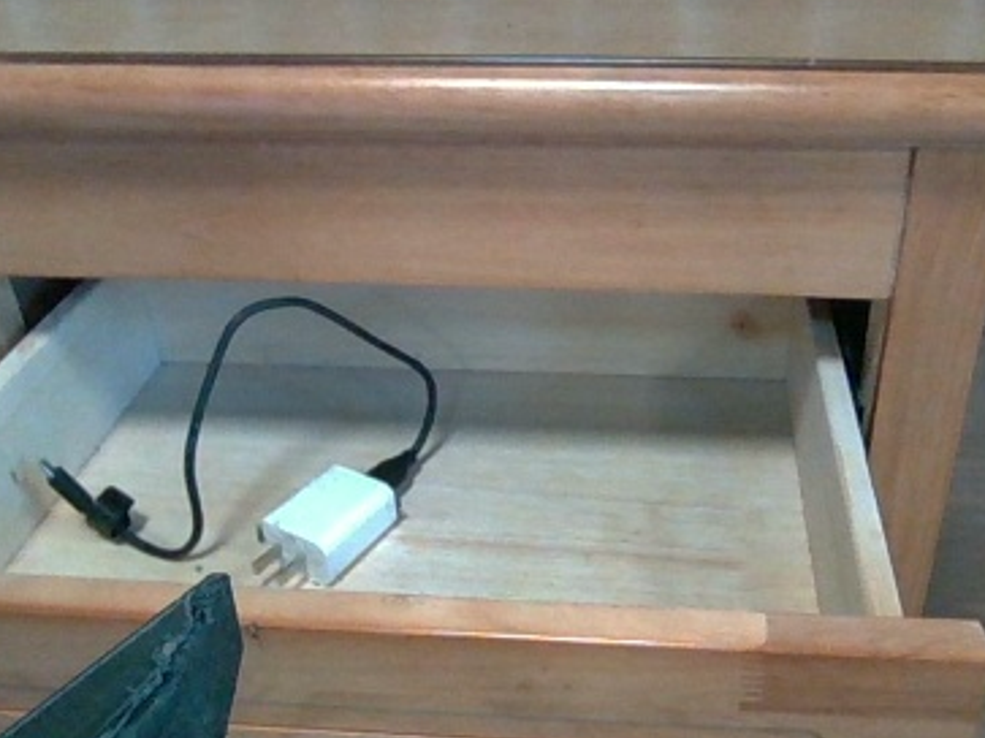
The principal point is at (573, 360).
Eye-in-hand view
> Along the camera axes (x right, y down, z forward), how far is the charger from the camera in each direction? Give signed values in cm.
(-9.8, 6.7, 43.9)
